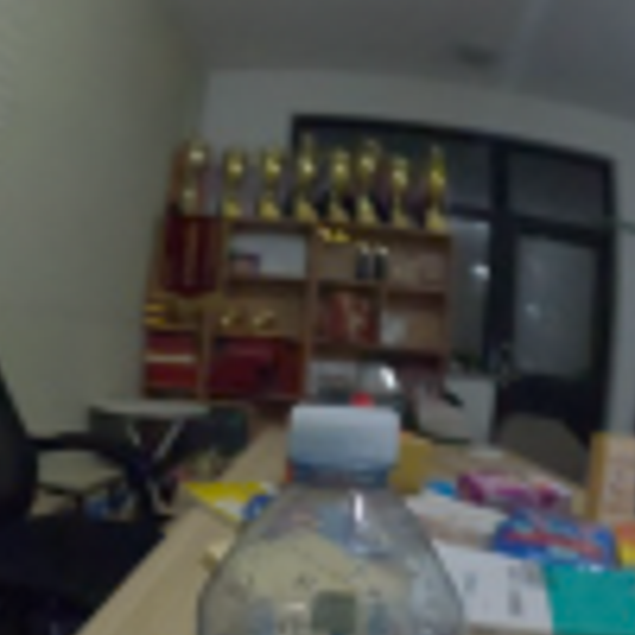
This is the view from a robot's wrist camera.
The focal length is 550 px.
Find the teal book. Give the pixel, then the depth in m.
x=606, y=612, 0.4 m
